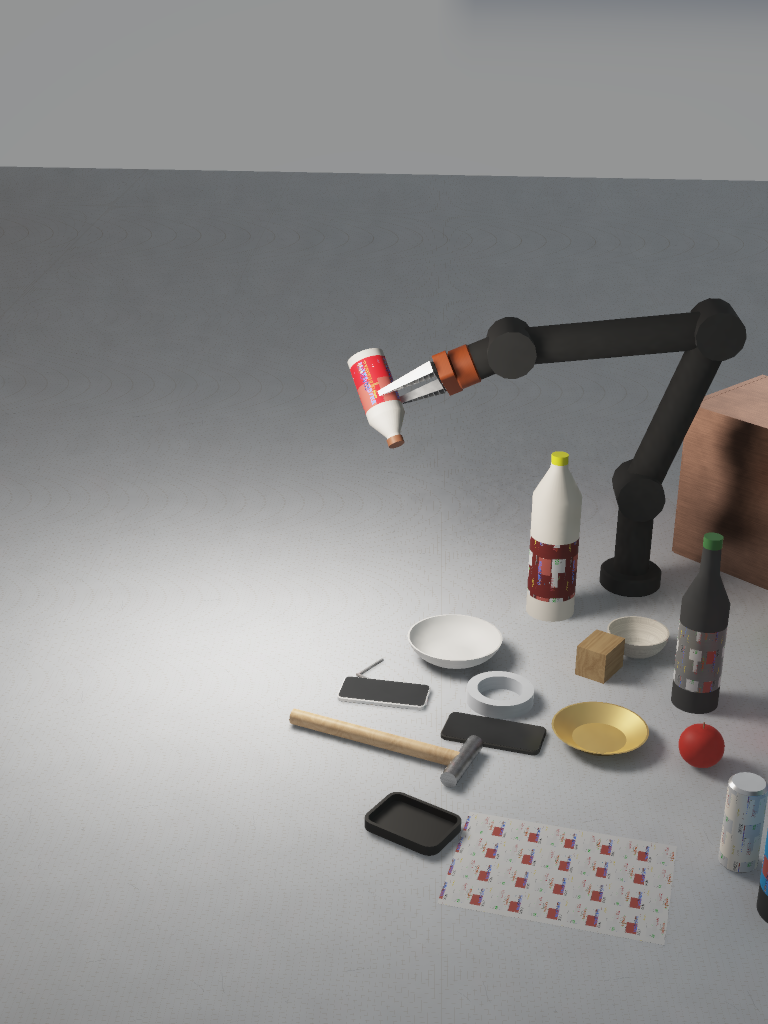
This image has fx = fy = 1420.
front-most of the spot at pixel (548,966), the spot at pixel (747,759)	the spot at pixel (548,966)
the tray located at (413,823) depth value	2.03 m
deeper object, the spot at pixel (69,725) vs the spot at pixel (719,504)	the spot at pixel (719,504)
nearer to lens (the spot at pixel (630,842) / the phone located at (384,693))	the spot at pixel (630,842)
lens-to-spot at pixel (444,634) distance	2.52 m
